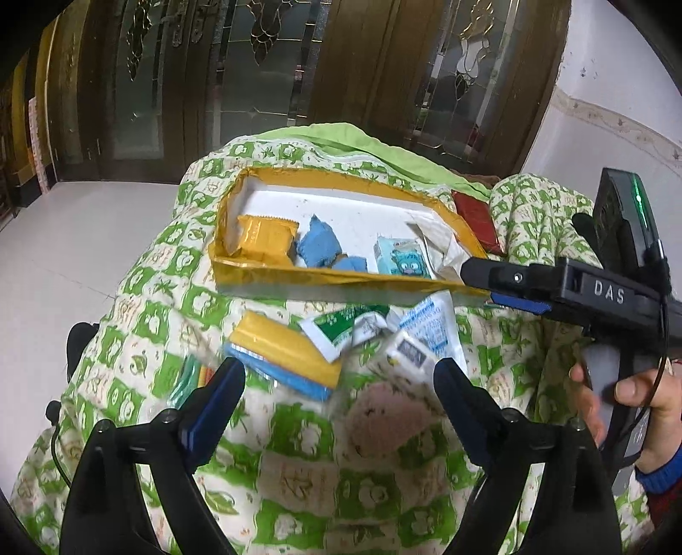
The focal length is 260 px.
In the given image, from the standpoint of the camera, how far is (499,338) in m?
0.25

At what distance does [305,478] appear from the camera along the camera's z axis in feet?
0.44

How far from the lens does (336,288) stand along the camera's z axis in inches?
8.77

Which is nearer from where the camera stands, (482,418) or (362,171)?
(482,418)

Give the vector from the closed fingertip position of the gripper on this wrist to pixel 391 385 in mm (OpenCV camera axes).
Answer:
(35, 33, 39)

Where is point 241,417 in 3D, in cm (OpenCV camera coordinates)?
(-6.7, 8.7, 15.2)

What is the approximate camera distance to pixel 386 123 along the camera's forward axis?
3.066 ft

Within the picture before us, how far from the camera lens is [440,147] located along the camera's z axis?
981mm

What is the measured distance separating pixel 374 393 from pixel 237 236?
20.3cm

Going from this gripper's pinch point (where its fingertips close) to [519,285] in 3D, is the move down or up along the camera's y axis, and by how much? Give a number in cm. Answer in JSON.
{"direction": "up", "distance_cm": 3.6}

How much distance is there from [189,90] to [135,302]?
1275mm

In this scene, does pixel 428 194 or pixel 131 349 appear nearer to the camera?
pixel 131 349

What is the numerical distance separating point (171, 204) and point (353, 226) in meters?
1.16

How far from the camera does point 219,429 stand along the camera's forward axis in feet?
0.25

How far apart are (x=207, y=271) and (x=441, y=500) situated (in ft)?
0.91

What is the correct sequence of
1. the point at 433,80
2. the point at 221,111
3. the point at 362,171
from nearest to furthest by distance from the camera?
the point at 362,171
the point at 433,80
the point at 221,111

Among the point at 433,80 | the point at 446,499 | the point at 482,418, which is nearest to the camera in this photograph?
the point at 482,418

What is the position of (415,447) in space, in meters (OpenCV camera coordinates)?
(0.056, 0.120, 0.165)

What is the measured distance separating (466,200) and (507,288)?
38.2 cm

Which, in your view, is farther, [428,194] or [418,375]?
[428,194]

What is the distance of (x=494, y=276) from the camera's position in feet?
0.44

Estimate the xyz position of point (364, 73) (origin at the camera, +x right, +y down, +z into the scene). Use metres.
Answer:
(0.097, -0.846, 0.782)

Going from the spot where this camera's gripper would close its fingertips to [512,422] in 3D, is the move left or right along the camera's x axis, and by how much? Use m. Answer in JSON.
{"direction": "right", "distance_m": 0.055}

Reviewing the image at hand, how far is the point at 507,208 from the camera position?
40.6 cm

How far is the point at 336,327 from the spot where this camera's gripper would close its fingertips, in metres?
0.05

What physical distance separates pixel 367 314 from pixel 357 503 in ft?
0.45

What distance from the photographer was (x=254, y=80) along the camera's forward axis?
0.83 m
